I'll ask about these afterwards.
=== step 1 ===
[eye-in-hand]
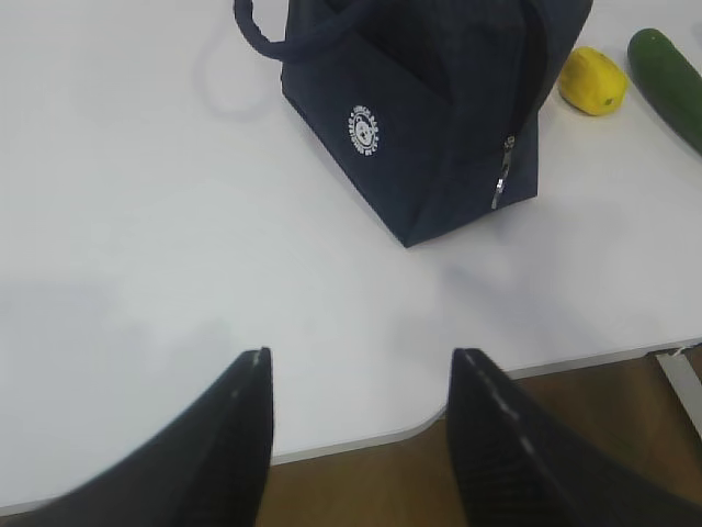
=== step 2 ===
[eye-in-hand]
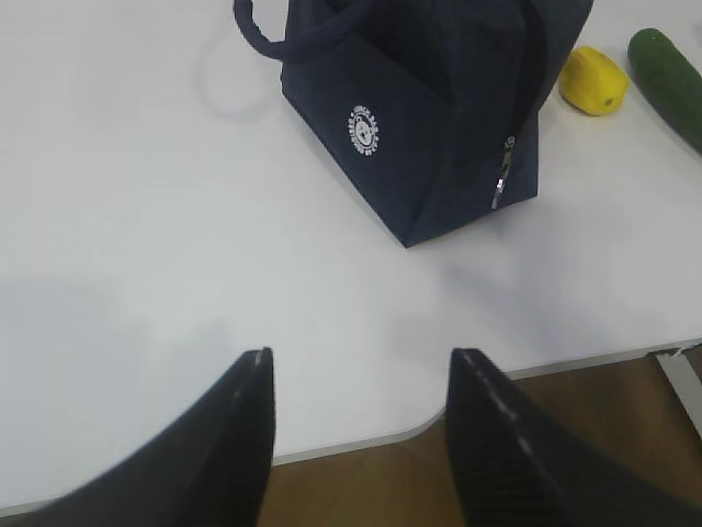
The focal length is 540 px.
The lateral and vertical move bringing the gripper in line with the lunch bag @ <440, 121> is 39 millimeters to the right and 38 millimeters up.
